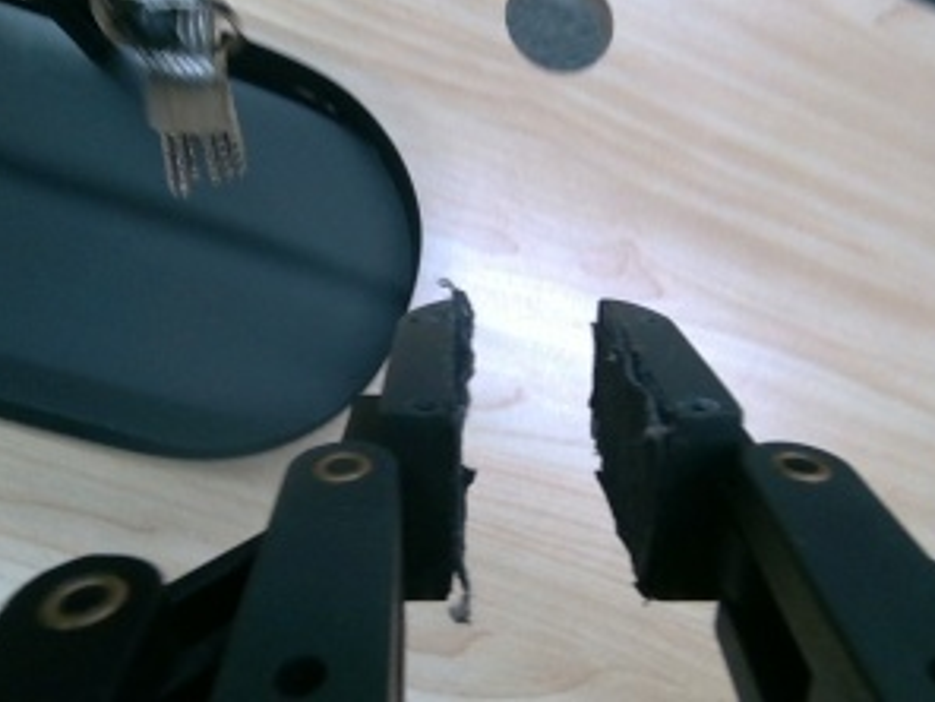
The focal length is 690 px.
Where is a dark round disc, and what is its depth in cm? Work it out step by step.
Pixel: (557, 20)
Endpoints: (506, 18), (611, 18)
Size in the image = 611 - 506 = 105 px
Actual size ≈ 4.8 cm
Depth = focal length × actual size / size in the image = 690 × 4.8 / 105 = 31.5 cm
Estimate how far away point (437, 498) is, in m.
0.080
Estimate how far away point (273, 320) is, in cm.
27.2
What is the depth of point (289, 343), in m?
0.273
